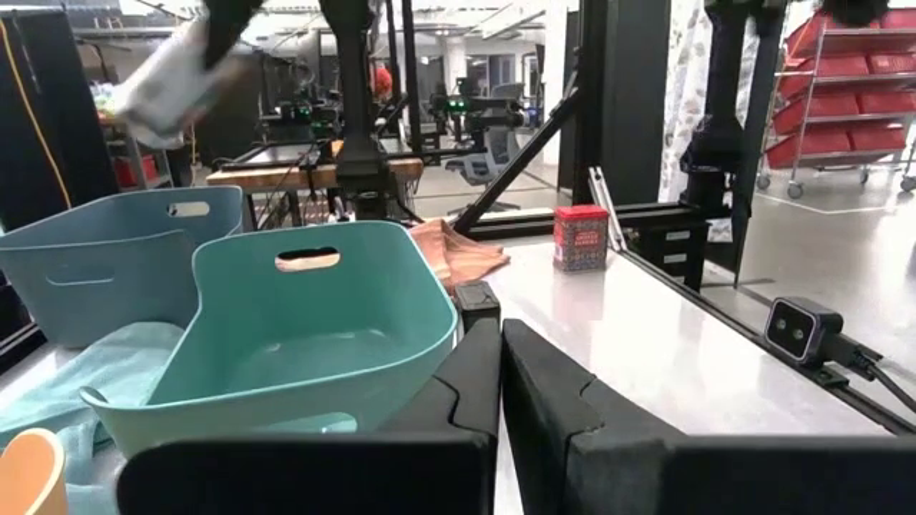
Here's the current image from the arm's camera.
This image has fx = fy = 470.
The red-lidded square jar is approximately 7.3 centimeters in width.
